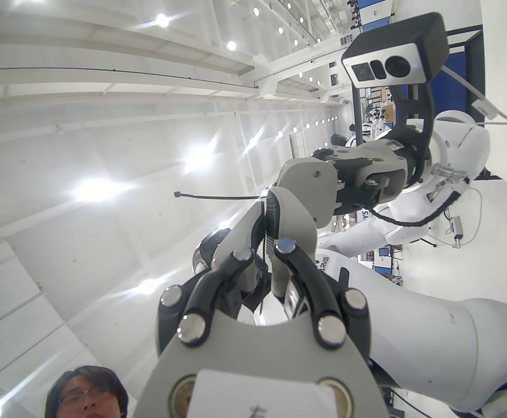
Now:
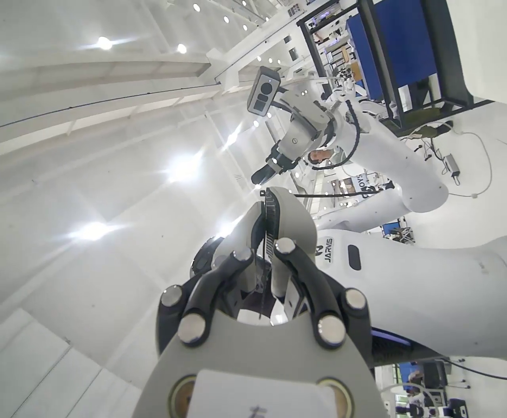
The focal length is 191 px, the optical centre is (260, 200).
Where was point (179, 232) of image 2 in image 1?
[178, 215]
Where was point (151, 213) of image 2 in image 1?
[157, 190]
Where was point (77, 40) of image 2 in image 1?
[140, 12]
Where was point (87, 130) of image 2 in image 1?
[122, 95]
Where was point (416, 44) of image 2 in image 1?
[451, 105]
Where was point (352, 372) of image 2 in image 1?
on the gripper
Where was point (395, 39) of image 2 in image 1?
[433, 96]
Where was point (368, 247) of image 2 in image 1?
[359, 274]
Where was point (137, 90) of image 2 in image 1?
[179, 72]
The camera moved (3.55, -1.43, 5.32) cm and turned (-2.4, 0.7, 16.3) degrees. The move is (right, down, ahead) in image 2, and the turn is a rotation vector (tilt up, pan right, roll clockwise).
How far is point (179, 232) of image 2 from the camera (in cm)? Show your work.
Match in image 1: (178, 215)
Lens distortion: small
Without the rotation = (178, 215) rotated by (2.4, -0.7, -16.3) degrees = (182, 230)
Shift in x = 182 − 179 = 3 px, too small to triangulate
Depth ≈ 391.2 cm
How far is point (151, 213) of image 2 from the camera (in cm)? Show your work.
Match in image 1: (157, 190)
Lens distortion: small
Without the rotation = (157, 190) rotated by (2.4, -0.7, -16.3) degrees = (154, 212)
Shift in x = 154 − 151 = 3 px, too small to triangulate
Depth ≈ 354.8 cm
